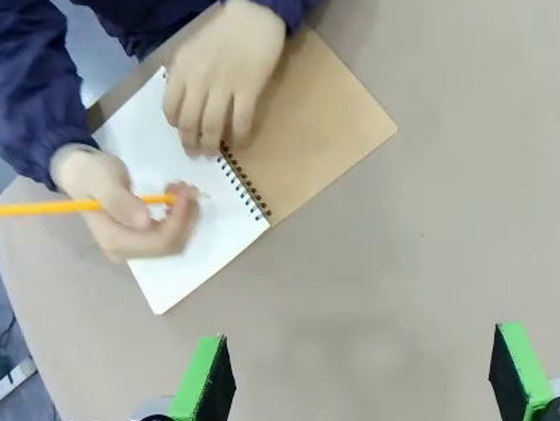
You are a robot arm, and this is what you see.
Estimate how far from the lens the point at (192, 30) is.
a: 0.494 m b: 0.777 m c: 1.927 m d: 1.224 m
Answer:
a
What is the distance between the camera and the point at (398, 381)?
a: 0.375 m b: 0.652 m c: 0.215 m
Answer:
a
Guess how far the orange pencil at (63, 207) is from the lens.
a: 0.199 m b: 0.409 m
Answer:
b
Between the point at (94, 323) and the point at (185, 74), which is at greater depth?
a: the point at (185, 74) b: the point at (94, 323)
Answer:
b
How far is the point at (351, 245) from where the picture was taken?
a: 0.405 m b: 0.212 m
Answer:
a
What's the depth to the point at (173, 102)?
a: 0.406 m b: 0.271 m
Answer:
a
what is distance of the point at (309, 268) to the camera
a: 0.247 m b: 0.414 m c: 0.148 m
Answer:
b
Determine the distance from the orange pencil at (63, 207) to the point at (185, 74).
a: 0.161 m b: 0.501 m c: 0.284 m
Answer:
a
